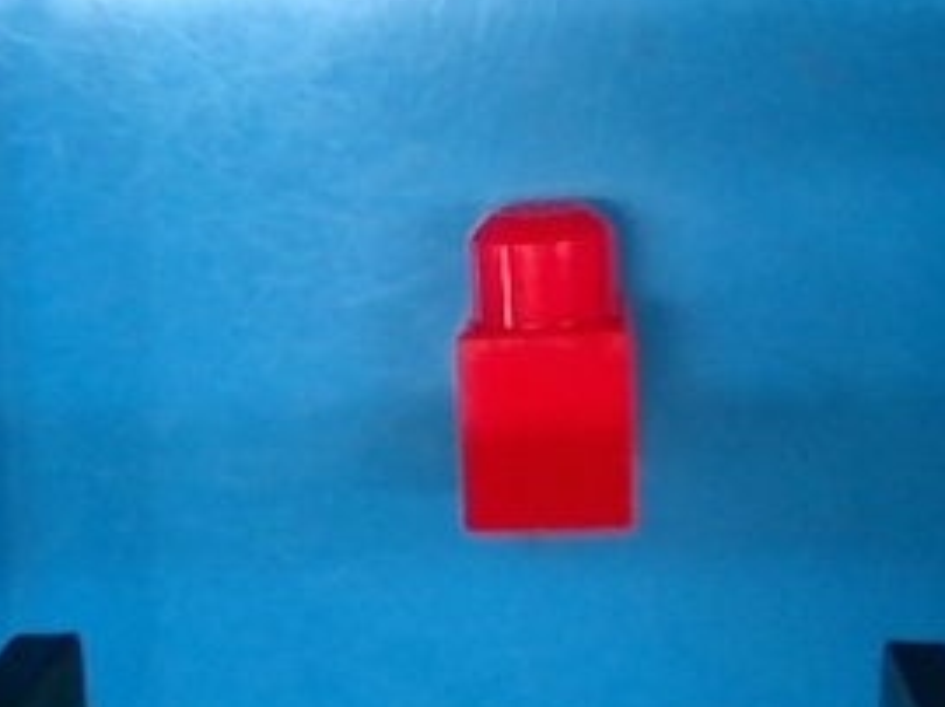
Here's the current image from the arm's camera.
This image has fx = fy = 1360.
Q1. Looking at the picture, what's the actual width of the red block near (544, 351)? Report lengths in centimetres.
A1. 3 centimetres

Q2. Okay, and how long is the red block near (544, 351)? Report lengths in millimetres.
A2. 59 millimetres

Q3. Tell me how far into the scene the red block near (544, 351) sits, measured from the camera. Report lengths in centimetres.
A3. 24 centimetres

